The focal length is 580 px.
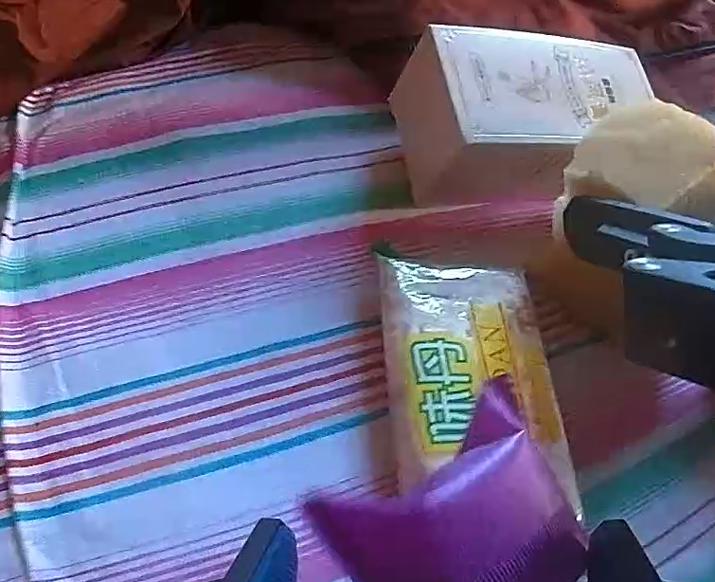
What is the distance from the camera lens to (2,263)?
176 millimetres

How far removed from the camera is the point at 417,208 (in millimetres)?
220

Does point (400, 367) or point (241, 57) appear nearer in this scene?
point (400, 367)

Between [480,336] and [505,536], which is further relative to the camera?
[480,336]

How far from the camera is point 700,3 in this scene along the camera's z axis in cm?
29.4

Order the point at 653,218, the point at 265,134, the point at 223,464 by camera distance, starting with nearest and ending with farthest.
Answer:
the point at 653,218
the point at 223,464
the point at 265,134

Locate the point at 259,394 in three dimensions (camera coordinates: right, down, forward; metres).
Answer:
(-0.028, 0.029, 0.165)

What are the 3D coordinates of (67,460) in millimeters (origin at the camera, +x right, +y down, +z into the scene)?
(-82, 43, 143)

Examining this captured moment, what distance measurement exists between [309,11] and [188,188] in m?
0.124

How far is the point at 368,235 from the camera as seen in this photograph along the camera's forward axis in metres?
0.208

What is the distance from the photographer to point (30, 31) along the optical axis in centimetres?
20.1

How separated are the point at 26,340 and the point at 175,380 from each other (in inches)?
2.10

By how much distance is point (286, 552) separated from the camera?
0.350ft

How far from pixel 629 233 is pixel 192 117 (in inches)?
7.13

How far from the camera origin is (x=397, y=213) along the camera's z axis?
0.217 m

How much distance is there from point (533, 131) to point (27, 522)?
19.5 centimetres

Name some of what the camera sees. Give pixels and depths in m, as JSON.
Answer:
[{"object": "striped cloth", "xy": [120, 328], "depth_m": 0.172}, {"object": "yellow-green snack packet", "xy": [463, 355], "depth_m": 0.161}, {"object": "purple packet", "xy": [455, 566], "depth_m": 0.097}]

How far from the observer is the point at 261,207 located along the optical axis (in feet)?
0.687
